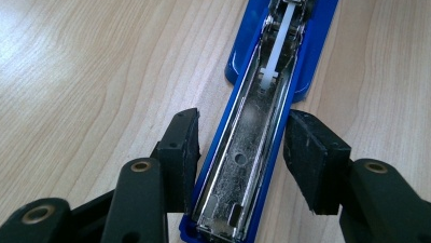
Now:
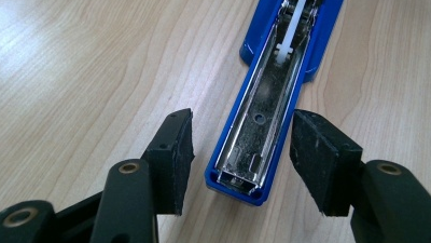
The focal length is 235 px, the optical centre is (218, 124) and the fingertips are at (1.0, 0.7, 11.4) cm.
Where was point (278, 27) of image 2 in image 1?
[262, 47]
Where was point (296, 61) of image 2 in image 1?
[283, 84]
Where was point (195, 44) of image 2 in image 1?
[178, 65]
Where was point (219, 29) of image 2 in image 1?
[202, 47]
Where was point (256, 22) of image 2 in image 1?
[241, 37]
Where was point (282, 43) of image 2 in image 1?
[266, 67]
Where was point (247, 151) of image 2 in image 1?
[226, 200]
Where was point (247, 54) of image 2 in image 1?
[232, 74]
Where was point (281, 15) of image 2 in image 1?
[266, 33]
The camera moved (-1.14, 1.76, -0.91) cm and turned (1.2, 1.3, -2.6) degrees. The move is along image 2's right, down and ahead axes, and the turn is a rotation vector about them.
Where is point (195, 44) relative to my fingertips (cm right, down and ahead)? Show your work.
In image 1: (178, 65)
Lens distortion: small
Without the rotation = (178, 65) rotated by (-1.2, -1.3, 2.6) degrees = (175, 68)
Shift in y = 68 − 44 = 24 px
Pixels from centre = 68 − 124 = -56 px
Depth = (focal length × move down − pixels from centre × move ahead) / shift = (235 × 1.76 − (-56) × (-0.91)) / 24 = (413.6 − 50.96) / 24 = 362.64 / 24 = 15.1 cm
Right of the camera = (x − centre x) × depth / focal length = (195 − 218) × 15.1 / 235 = -1.5 cm
Down from the camera = (y − centre y) × depth / focal length = (44 − 124) × 15.1 / 235 = -5.1 cm
Offset = (right, down, depth) − fingertips = (-1.5, -5.1, 15.1) − (1.0, 0.7, 11.4) = (-2.5, -5.8, 3.7) cm
Is that point where the fingertips would close? no
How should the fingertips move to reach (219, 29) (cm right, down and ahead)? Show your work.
In image 1: (202, 47)
Lens distortion: small
Without the rotation = (202, 47) rotated by (-1.2, -1.3, 2.6) degrees = (200, 52)
Shift in y = 52 − 29 = 23 px
Pixels from centre = 52 − 124 = -72 px
Depth = (focal length × move down − pixels from centre × move ahead) / shift = (235 × 1.76 − (-72) × (-0.91)) / 23 = (413.6 − 65.52) / 23 = 348.08 / 23 = 15.1 cm
Right of the camera = (x − centre x) × depth / focal length = (219 − 218) × 15.1 / 235 = 0.1 cm
Down from the camera = (y − centre y) × depth / focal length = (29 − 124) × 15.1 / 235 = -6.1 cm
Offset = (right, down, depth) − fingertips = (0.1, -6.1, 15.1) − (1.0, 0.7, 11.4) = (-0.9, -6.8, 3.7) cm
Is that point where the fingertips would close? no
